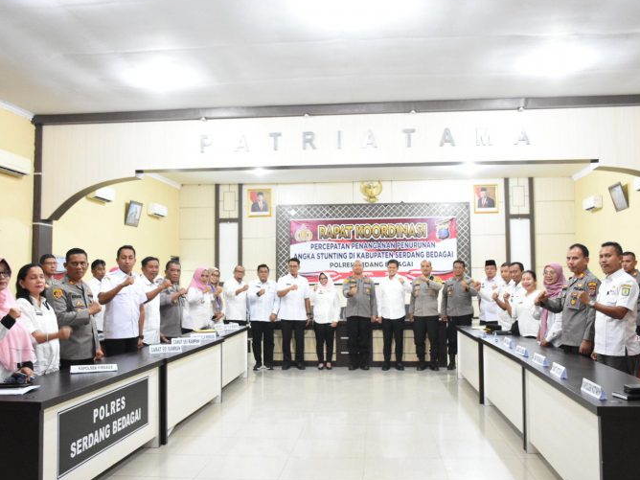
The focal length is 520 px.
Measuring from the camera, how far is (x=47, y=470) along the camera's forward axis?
7.98 ft

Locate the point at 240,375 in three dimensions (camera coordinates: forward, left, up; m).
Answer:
(6.29, 0.97, -1.64)

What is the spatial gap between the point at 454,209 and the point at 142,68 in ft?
19.9

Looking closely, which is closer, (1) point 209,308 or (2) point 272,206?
(1) point 209,308

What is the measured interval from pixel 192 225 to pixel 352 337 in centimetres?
416

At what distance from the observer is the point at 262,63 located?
429cm

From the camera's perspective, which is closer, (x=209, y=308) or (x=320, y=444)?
(x=320, y=444)

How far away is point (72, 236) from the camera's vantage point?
627cm

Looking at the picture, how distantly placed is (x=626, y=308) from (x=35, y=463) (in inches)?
137

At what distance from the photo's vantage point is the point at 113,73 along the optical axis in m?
4.46

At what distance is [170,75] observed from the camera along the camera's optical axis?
451cm

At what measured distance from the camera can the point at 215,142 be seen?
531 cm

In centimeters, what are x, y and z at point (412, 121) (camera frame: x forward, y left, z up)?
(518, -93, 119)

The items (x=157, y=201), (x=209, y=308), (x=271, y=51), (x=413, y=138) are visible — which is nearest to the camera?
(x=271, y=51)

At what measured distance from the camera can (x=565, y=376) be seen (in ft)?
9.34

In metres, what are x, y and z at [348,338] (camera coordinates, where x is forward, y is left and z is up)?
(7.23, -0.39, -1.38)

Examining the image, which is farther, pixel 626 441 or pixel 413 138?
pixel 413 138

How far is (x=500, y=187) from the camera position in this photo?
9.05 m

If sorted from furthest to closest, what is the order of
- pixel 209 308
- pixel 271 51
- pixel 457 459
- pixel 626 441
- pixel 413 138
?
pixel 209 308, pixel 413 138, pixel 271 51, pixel 457 459, pixel 626 441

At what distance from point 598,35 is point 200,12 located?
282cm

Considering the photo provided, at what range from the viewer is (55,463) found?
249 cm

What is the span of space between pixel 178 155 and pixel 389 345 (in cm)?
375

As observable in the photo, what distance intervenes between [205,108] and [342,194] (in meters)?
4.23
